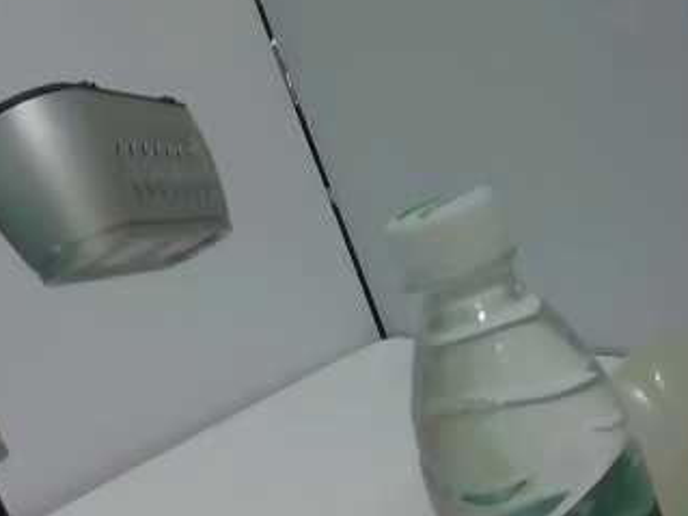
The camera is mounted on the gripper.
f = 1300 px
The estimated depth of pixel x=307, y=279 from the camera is 94.3 cm.
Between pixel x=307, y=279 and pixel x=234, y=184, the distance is 8.9 cm.
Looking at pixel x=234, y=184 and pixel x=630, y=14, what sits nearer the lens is pixel x=630, y=14.
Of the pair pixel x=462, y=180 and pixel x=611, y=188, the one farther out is pixel x=462, y=180.
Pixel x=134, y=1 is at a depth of 88.1 cm.
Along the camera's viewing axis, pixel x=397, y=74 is 81.4 cm out.
